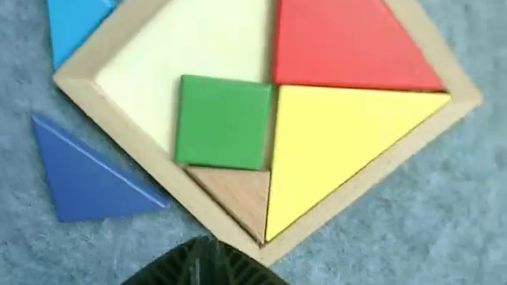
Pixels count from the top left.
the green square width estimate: 3.5 centimeters
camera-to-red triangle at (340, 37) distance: 14.7 centimeters
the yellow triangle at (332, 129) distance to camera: 15.8 centimeters
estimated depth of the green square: 15.4 centimeters
